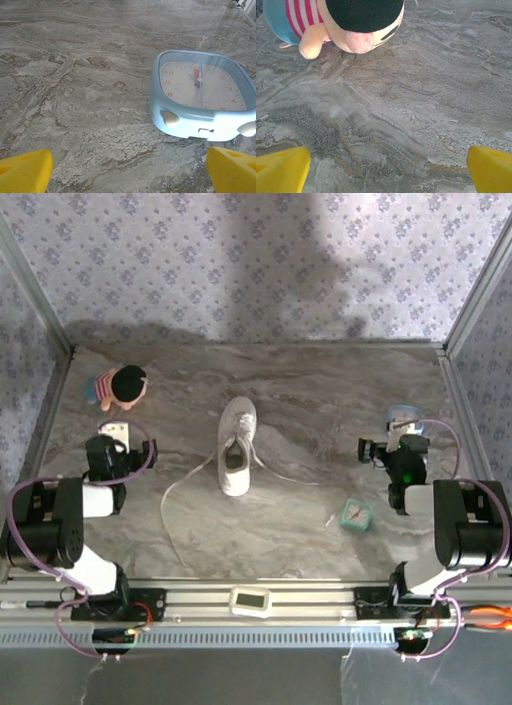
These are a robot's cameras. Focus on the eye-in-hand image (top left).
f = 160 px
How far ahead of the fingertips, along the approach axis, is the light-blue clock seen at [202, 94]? 5.5 cm in the pointing direction.
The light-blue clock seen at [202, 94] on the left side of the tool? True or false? False.
